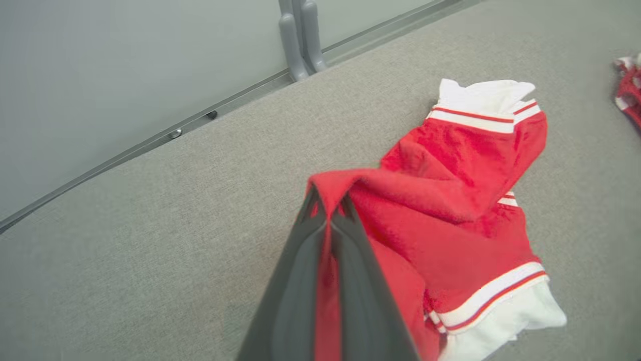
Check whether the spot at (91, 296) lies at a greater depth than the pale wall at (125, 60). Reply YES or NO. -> NO
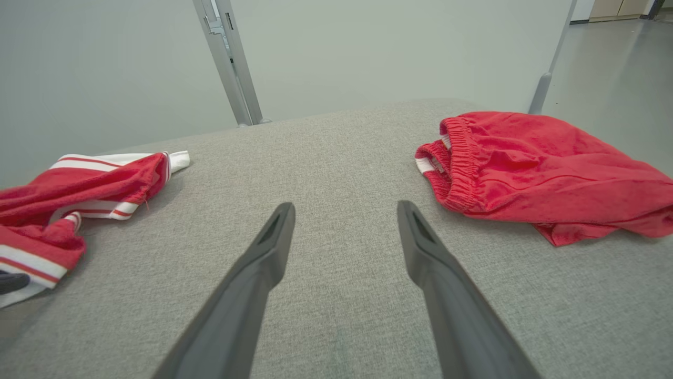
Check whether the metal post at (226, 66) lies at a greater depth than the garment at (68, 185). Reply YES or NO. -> YES
